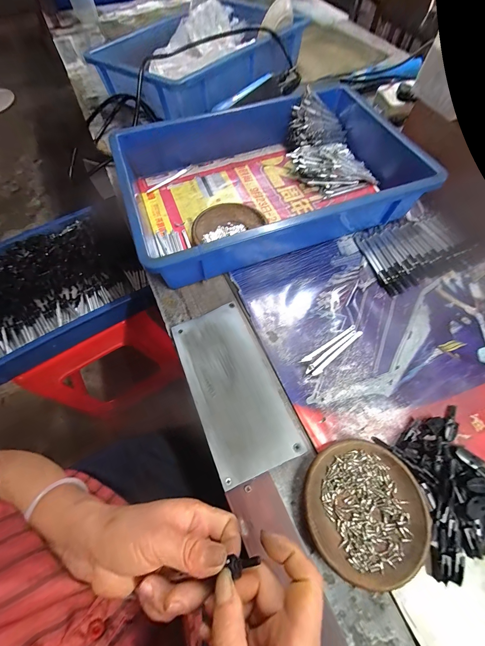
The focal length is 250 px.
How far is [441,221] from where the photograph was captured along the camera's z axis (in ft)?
1.33

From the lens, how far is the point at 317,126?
0.44 meters

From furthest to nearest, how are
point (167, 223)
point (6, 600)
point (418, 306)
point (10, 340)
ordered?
point (10, 340)
point (167, 223)
point (418, 306)
point (6, 600)

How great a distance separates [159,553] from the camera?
189 mm

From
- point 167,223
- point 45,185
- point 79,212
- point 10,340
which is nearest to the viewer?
point 167,223

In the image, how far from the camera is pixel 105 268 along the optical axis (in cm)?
55.1

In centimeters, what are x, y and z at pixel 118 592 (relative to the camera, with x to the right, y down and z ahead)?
(-9.9, 21.5, 20.0)

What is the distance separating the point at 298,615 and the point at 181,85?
27.11 inches

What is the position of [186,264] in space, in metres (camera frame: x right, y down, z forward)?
(-0.067, -0.071, 0.300)

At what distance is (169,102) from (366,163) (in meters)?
0.38

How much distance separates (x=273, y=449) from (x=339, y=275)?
256 mm

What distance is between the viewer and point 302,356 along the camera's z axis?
31.7 centimetres

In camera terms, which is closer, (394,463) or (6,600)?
(6,600)

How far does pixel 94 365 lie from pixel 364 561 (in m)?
0.97

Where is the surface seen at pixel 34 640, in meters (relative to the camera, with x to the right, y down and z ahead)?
(-0.156, 0.239, 0.188)

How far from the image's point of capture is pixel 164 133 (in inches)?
16.11

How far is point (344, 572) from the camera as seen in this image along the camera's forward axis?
22.1 cm

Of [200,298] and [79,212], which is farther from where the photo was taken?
[79,212]

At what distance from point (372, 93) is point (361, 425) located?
681mm

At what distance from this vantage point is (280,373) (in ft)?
1.02

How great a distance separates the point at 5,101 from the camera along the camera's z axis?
59.10 inches

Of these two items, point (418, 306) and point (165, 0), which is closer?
point (418, 306)

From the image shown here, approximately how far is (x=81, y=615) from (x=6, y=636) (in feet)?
0.20
